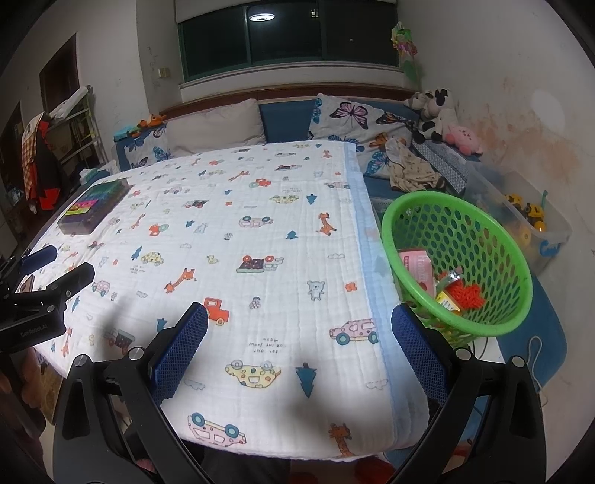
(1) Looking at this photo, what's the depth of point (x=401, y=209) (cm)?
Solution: 33.3 centimetres
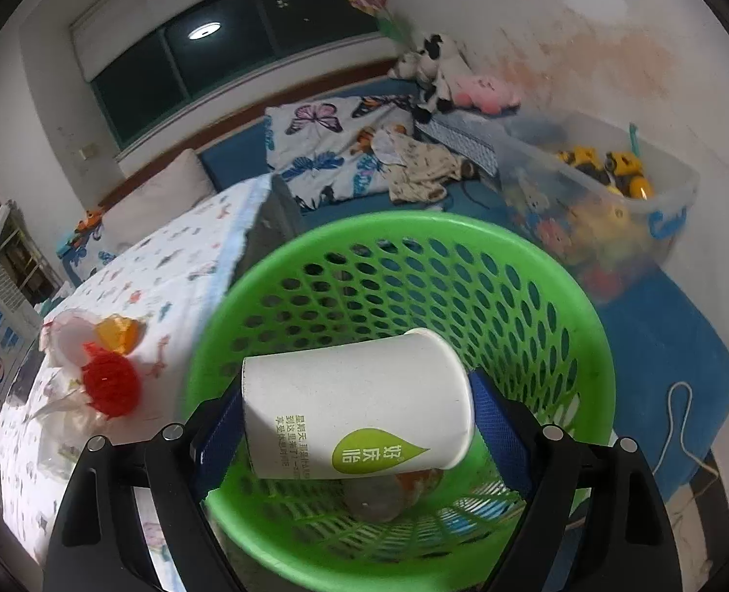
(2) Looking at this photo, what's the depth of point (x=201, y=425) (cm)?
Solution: 7.6 centimetres
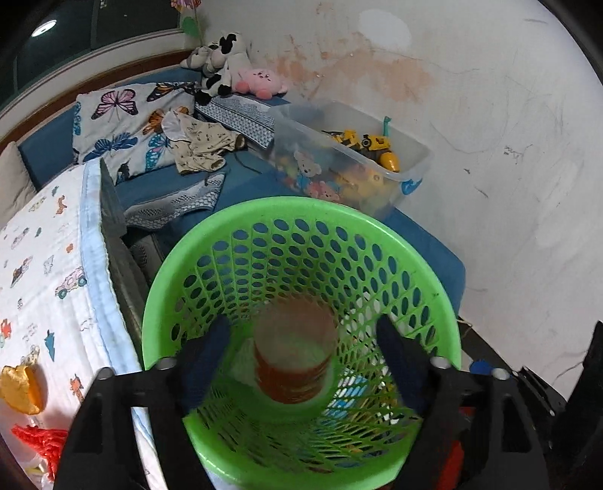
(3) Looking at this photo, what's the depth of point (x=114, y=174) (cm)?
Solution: 63.8 centimetres
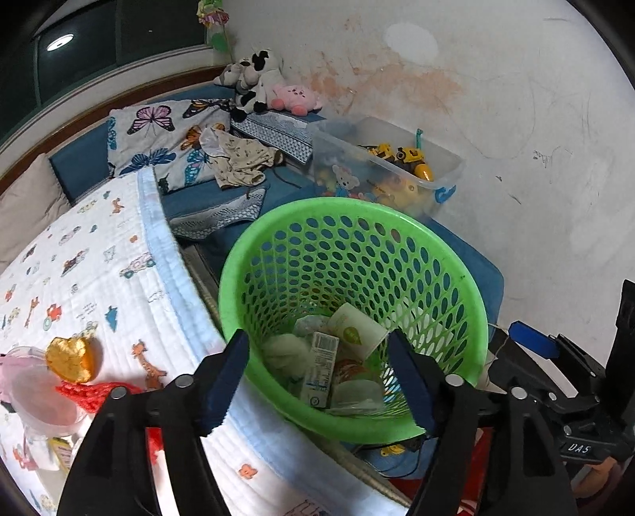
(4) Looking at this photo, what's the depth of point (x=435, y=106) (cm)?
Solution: 58.9 centimetres
